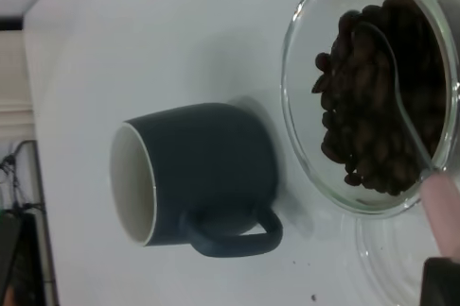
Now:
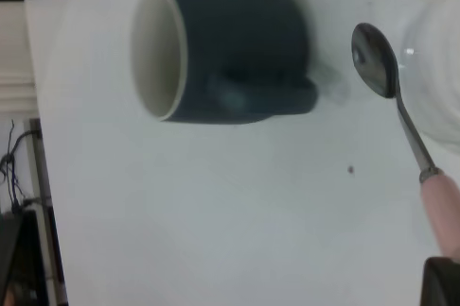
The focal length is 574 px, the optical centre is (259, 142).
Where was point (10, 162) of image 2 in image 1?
[12, 164]
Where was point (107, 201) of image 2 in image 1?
[98, 245]
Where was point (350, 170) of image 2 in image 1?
[314, 297]
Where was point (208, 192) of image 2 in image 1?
[188, 270]
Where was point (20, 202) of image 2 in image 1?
[20, 204]
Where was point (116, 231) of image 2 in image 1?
[106, 275]
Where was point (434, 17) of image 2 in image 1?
hidden
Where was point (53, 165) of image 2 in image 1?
[49, 193]
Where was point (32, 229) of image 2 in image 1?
[31, 232]
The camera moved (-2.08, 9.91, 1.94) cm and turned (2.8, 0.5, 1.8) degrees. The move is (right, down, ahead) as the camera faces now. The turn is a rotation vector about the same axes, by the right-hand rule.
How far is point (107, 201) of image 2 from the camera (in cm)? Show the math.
In image 1: (98, 245)
Lens distortion: small
With the camera's turn undone = (98, 245) rotated by (-2.8, -0.5, -1.8) degrees = (95, 280)
Parallax in y = 280 − 201 = 79 px
Pixels from centre = 280 − 142 = 138 px
Depth = (focal length × move down − pixels from centre × move ahead) ÷ parallax = (574 × 9.91 − 138 × 1.94) ÷ 79 = (5688.34 − 267.72) ÷ 79 = 5420.62 ÷ 79 = 68.6 cm
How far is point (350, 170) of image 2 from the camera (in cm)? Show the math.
In image 1: (314, 297)
Lens distortion: small
With the camera's turn undone = (314, 297) rotated by (-2.8, -0.5, -1.8) degrees = (315, 326)
Parallax in y = 326 − 170 = 156 px
Pixels from centre = 326 − 142 = 184 px
Depth = (focal length × move down − pixels from centre × move ahead) ÷ parallax = (574 × 9.91 − 184 × 1.94) ÷ 156 = (5688.34 − 356.96) ÷ 156 = 5331.38 ÷ 156 = 34.2 cm
